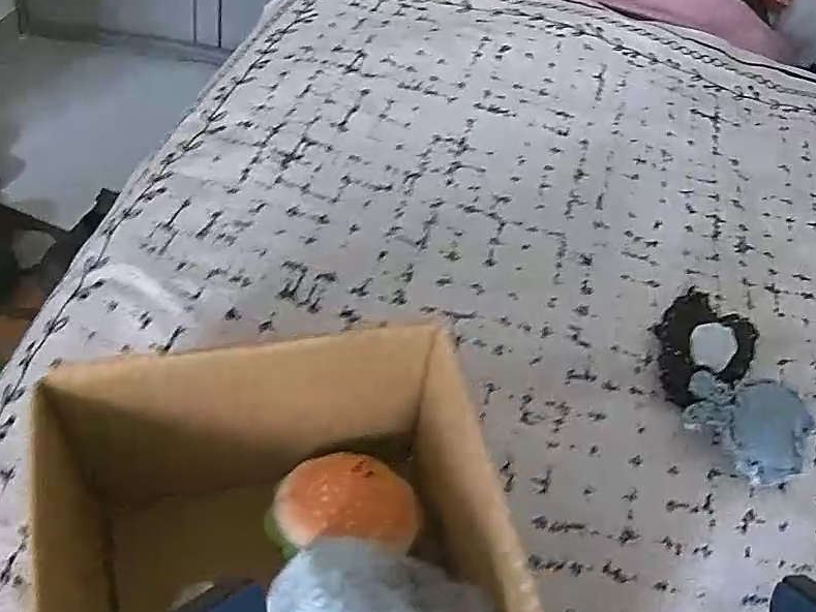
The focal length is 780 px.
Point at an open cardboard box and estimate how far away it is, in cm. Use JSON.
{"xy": [488, 495], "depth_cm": 25.0}
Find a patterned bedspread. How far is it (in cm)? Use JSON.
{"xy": [530, 144], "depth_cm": 52.3}
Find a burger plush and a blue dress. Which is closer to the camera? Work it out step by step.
Burger plush: pixel (349, 500), depth ≈ 29.7 cm
Blue dress: pixel (742, 392), depth ≈ 40.1 cm
Compare the depths: 29.7 < 40.1
Closer to the camera: burger plush
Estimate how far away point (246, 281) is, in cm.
39.5
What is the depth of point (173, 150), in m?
0.45
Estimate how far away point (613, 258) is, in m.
0.47
